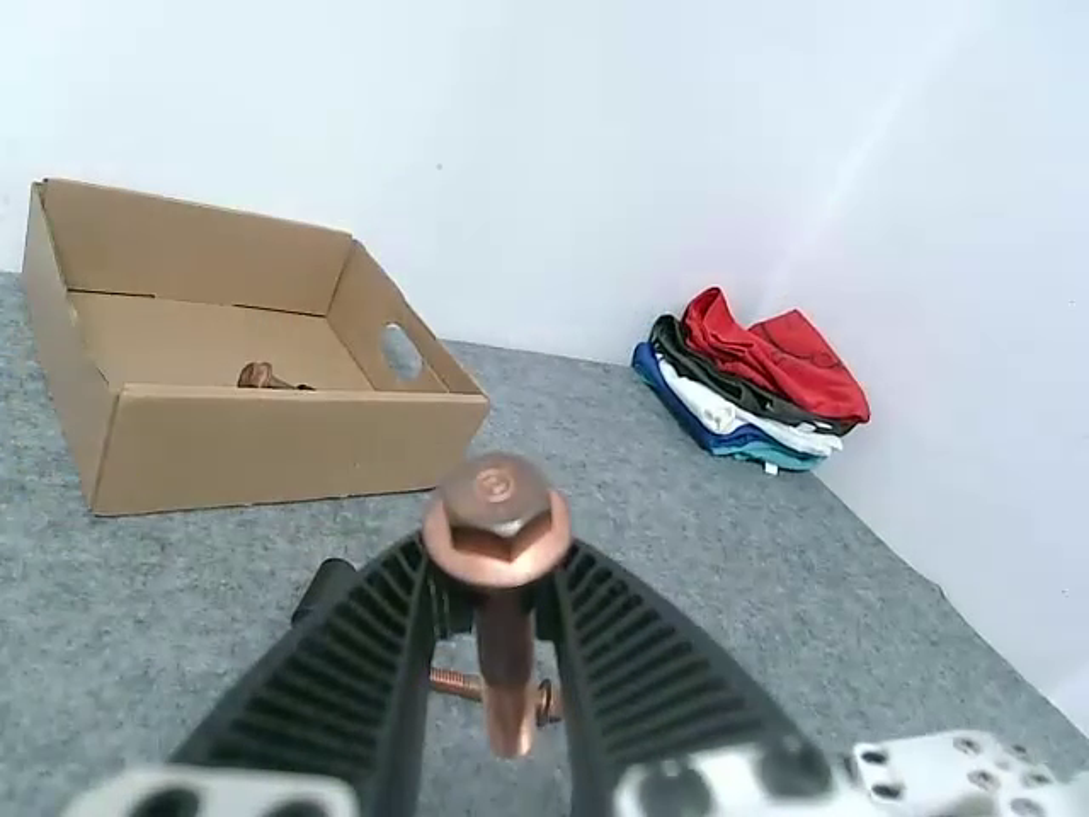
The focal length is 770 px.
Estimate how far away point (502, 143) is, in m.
0.55
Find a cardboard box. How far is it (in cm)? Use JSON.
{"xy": [257, 446], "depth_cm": 35.0}
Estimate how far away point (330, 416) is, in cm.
36.3
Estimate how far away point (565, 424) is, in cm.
60.4
